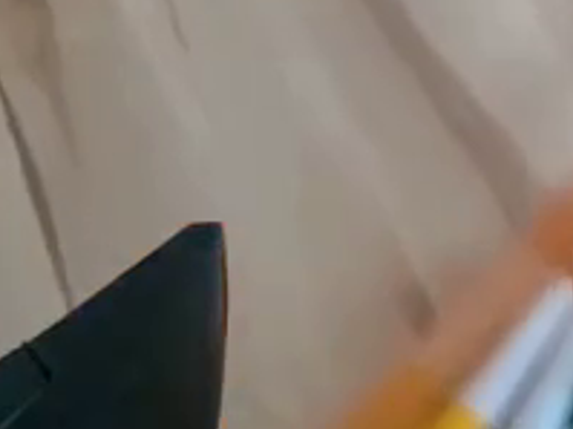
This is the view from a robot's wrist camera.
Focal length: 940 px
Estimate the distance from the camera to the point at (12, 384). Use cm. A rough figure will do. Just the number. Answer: 7
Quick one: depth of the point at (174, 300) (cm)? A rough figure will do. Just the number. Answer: 9
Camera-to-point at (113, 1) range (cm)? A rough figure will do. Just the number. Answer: 29
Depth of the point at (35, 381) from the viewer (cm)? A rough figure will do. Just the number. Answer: 7
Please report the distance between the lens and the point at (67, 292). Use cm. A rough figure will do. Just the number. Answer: 24
